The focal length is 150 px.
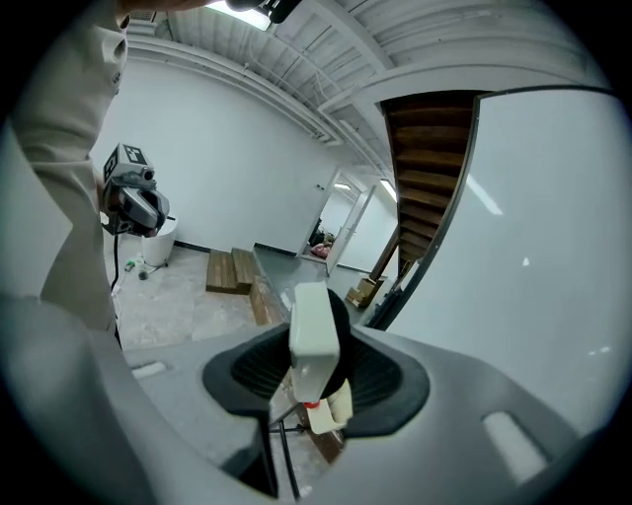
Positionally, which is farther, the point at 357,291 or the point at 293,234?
the point at 293,234

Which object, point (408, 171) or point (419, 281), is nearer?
point (419, 281)

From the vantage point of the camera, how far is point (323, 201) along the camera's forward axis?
2922 mm

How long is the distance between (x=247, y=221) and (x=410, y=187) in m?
2.563

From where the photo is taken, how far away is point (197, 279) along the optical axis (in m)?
1.513

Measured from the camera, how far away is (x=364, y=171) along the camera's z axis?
2.888m

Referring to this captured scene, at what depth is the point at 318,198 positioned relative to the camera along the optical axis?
2835 mm

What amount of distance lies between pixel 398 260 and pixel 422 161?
6.798 feet

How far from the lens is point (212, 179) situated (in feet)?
5.860

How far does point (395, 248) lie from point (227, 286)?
276.0 cm

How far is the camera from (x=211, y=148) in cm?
159.8

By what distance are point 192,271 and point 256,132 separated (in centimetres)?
218.7

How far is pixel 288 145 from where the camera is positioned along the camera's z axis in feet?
6.974

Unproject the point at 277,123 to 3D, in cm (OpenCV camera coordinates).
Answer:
(-62.0, -204.3, 188.5)

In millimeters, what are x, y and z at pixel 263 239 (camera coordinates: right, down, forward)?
(-974, -240, 2594)

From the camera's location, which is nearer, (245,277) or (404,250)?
(245,277)

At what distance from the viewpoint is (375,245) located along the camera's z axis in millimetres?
4102
